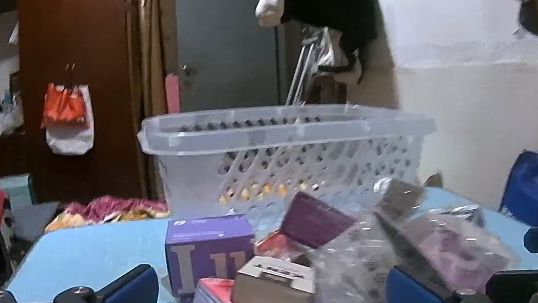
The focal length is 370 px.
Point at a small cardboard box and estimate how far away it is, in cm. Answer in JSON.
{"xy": [274, 287], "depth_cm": 16.4}
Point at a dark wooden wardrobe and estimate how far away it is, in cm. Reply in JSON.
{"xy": [73, 31], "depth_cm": 202.7}
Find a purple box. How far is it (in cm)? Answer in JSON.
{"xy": [208, 254], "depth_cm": 21.6}
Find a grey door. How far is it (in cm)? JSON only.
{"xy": [226, 31], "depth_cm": 261.6}
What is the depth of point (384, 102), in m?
1.40
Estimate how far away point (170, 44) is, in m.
2.59
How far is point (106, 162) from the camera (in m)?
2.29
